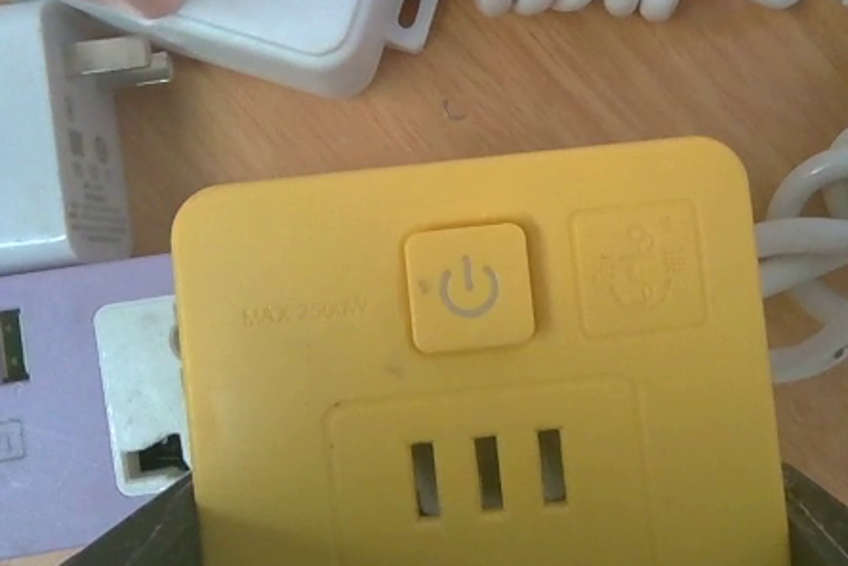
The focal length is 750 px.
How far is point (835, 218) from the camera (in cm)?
14.9
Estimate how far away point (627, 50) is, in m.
0.156
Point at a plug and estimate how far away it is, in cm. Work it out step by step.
Location: (4, 136)
Opposite edges: (32, 4), (32, 269)
Apparent size = 269 - 4 = 265 px
Real size ≈ 4.4 cm
Distance = focal length * real size / apparent size = 750 * 4.4 / 265 = 12.5 cm
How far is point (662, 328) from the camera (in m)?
0.076
